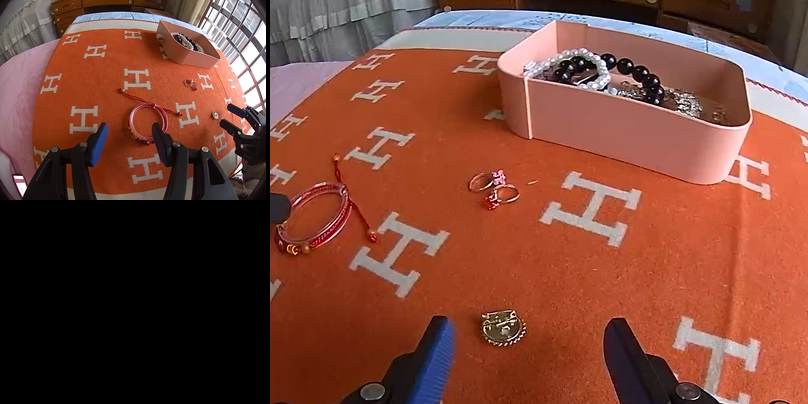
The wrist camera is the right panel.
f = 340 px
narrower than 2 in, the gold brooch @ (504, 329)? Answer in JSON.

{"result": true}

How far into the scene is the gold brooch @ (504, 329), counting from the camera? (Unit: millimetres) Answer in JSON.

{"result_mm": 144}

